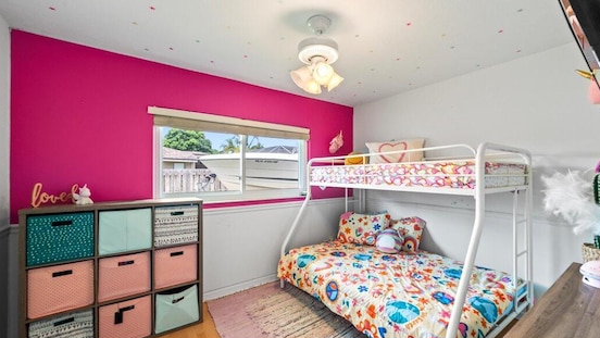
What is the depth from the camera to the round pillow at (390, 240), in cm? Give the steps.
Edges: (375, 240), (403, 240)
Real size parallel to the image plane ≈ 28.4 cm
Size in the image = 403 − 375 = 28 px
Focal length ≈ 260 px
Depth = focal length × real size ÷ size in the image = 260 × 28.4 ÷ 28 = 263.7 cm
